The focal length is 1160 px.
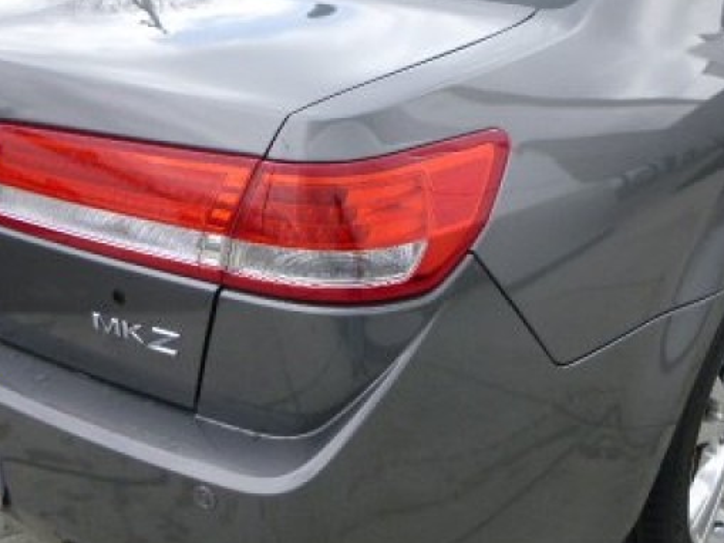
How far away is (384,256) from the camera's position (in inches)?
62.9

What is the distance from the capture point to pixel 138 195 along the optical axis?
168 cm

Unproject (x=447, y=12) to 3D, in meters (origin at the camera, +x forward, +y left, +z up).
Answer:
(1.99, -0.15, 0.45)

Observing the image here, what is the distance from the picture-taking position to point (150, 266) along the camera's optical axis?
1.69 m

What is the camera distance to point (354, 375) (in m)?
1.61

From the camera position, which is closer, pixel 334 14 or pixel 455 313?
pixel 455 313

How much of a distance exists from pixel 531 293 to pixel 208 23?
0.72 m

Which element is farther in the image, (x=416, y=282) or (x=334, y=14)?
(x=334, y=14)

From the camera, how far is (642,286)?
6.18ft

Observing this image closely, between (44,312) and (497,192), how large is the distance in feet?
2.43

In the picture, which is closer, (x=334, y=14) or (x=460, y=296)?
(x=460, y=296)

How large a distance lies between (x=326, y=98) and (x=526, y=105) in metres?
0.32

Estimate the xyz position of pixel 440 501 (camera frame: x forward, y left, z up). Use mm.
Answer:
(1711, -115, -334)

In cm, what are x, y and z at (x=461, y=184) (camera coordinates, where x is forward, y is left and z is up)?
(164, -14, 12)

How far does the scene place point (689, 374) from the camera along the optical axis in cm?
203

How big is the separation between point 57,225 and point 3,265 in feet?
0.54

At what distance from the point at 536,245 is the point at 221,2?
775 millimetres

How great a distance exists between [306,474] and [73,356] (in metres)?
0.47

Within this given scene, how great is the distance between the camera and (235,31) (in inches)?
74.3

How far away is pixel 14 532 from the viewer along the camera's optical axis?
2.73 metres

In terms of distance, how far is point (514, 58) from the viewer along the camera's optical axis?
1811 millimetres
